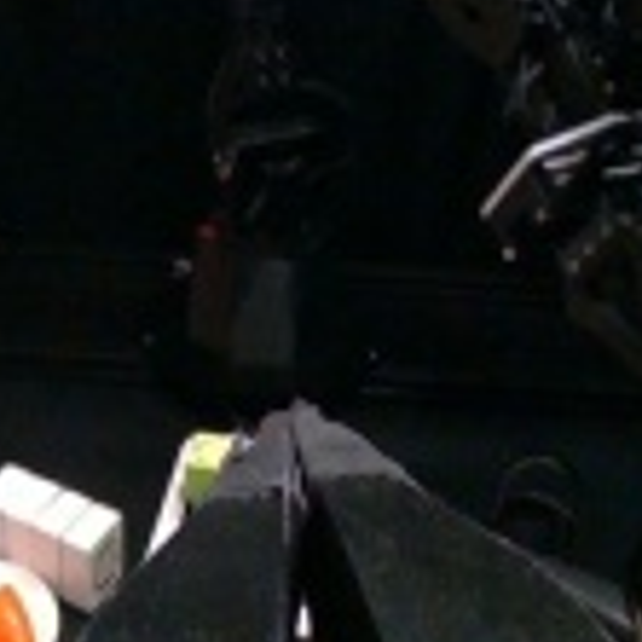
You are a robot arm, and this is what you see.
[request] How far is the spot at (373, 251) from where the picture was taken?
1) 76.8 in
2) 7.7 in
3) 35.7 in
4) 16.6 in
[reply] 3) 35.7 in
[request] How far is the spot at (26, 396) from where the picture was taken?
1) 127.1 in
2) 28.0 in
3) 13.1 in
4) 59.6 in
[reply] 2) 28.0 in
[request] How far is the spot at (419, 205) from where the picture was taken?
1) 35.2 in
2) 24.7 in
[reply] 1) 35.2 in
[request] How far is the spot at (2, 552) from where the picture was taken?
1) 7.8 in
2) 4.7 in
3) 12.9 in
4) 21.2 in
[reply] 4) 21.2 in
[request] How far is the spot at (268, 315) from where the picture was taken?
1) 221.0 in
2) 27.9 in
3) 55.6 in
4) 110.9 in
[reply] 2) 27.9 in
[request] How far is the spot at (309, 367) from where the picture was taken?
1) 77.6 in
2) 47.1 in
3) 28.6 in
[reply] 3) 28.6 in
